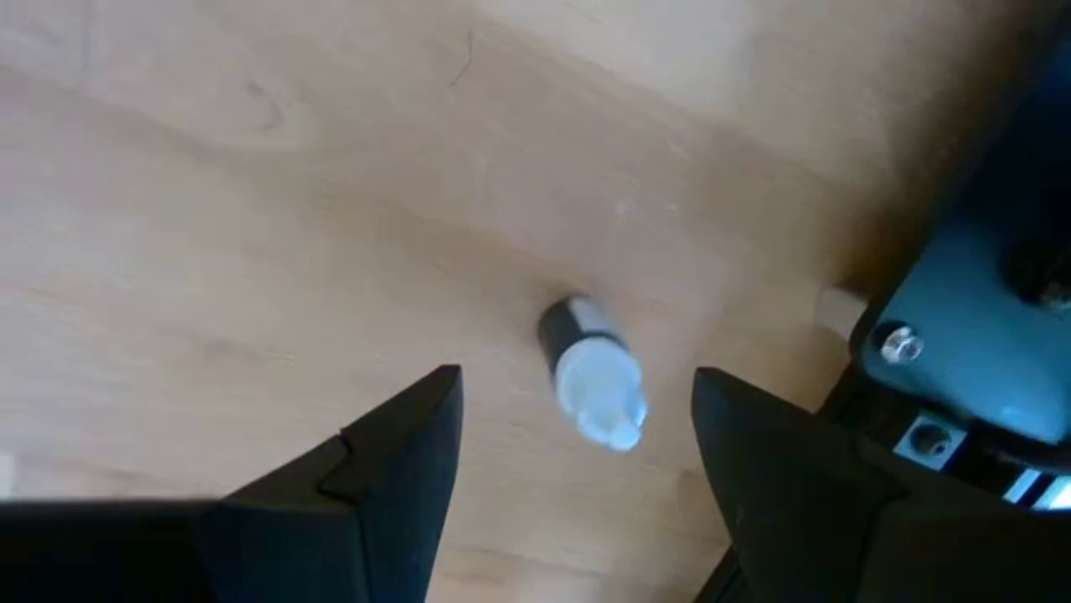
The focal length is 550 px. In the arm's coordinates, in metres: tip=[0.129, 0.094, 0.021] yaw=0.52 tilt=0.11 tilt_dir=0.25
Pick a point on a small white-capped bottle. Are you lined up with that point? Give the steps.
Small white-capped bottle: at (589, 372)
Where the gripper would land: (583, 383)
Error right in the picture ≈ 0.001 m
Error up in the picture ≈ 0.002 m
Picture right, in the arm's axes = (cos(yaw), sin(yaw)) = (cos(0.52), sin(0.52)) = (0.868, 0.497)
Picture up, in the arm's axes = (-sin(yaw), cos(yaw)) = (-0.497, 0.868)
Move = error right × picture right + error up × picture up = 0.001 × (0.868, 0.497) + 0.002 × (-0.497, 0.868) = (0.000, 0.002) m
New position = tip + move = (0.129, 0.094) + (0.000, 0.002) = (0.129, 0.096) m
Length of the move = √(0.000² + 0.002²) = 0.002 m
Lined up (within 0.02 m)? 0.002 < 0.02, so yes
